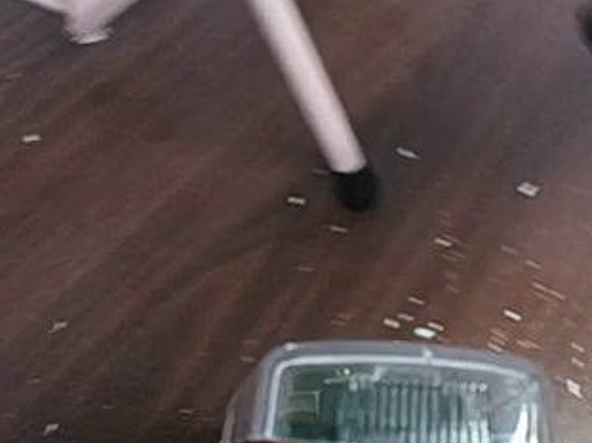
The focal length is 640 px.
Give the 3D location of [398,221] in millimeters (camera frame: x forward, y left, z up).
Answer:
(315, -51, 0)

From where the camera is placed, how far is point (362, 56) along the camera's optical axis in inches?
14.72

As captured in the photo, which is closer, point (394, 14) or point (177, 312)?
point (177, 312)

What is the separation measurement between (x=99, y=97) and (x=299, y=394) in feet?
1.022

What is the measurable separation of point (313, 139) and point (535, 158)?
0.410 ft

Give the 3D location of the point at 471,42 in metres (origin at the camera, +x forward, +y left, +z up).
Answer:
(0.386, -0.111, 0.114)

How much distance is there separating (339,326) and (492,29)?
0.231m

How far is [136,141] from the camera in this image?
0.335m

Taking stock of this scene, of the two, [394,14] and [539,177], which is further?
[394,14]

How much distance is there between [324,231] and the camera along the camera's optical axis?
312 mm

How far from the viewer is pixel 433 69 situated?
0.372 meters

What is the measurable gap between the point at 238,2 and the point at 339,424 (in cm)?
36.7

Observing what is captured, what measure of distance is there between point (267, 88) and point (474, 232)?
0.141 meters

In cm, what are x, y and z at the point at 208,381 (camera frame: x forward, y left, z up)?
(27.1, 3.8, -6.9)

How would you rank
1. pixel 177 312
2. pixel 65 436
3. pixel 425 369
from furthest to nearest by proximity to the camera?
pixel 177 312 → pixel 65 436 → pixel 425 369

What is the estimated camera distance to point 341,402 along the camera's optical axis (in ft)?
0.237

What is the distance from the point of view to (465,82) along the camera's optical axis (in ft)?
1.205

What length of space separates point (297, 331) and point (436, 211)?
96 millimetres

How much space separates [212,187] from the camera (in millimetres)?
322

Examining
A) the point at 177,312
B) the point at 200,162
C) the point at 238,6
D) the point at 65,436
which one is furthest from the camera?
the point at 238,6

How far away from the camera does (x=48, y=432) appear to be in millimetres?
255

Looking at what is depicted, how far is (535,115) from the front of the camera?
356 millimetres

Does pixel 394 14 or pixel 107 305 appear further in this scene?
pixel 394 14
